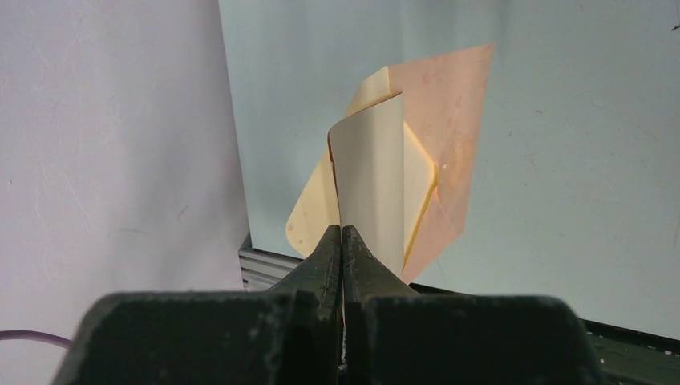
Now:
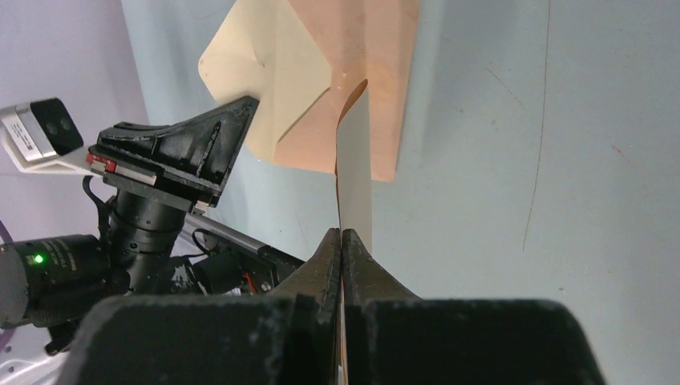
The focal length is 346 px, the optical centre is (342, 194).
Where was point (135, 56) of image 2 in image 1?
[237, 121]
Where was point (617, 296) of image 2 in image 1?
out of view
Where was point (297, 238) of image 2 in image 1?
[430, 269]
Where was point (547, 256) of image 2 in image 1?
out of view
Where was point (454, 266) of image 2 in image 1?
[607, 273]
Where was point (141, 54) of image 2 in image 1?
[246, 120]
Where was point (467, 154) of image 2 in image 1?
[620, 186]
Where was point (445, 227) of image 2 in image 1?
[599, 242]
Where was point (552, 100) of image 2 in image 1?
out of view
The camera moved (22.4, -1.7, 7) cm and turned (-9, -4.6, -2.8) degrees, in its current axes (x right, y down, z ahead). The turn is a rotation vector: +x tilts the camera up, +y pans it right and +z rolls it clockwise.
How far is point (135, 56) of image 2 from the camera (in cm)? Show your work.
In image 1: (237, 121)
Lens distortion: small
With the camera's turn undone = (237, 121) rotated by (9, 4.6, 2.8) degrees = (268, 59)
Parallax in x = 268 - 135 = 133 px
Pixels from centre = 268 - 342 = -74 px
Depth = (focal length · move right - pixels from centre · move ahead) / parallax = (346 · 22.4 - (-74) · 7) / 133 = (7750.4 - (-518)) / 133 = 8268.4 / 133 = 62.2 cm
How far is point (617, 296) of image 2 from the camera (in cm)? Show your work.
In image 1: out of view, so can't triangulate
Estimated depth ≈ 21.5 cm
